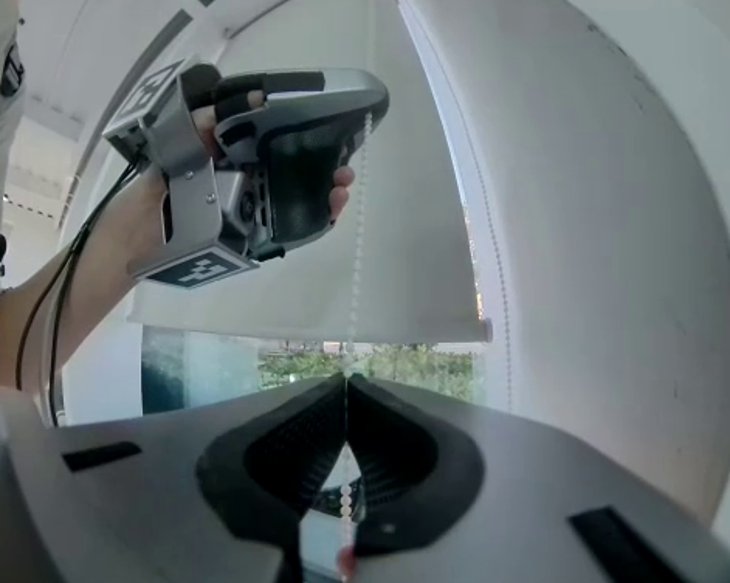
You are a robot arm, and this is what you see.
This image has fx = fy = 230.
the spot at pixel [186, 166] range from camera: 0.090 m.
camera depth of the spot at pixel [374, 103]: 0.112 m.
measured depth of the spot at pixel [389, 411]: 0.084 m.
sensor-to-spot at pixel [335, 78] distance: 0.100 m.
camera depth of the spot at pixel [321, 413]: 0.092 m.
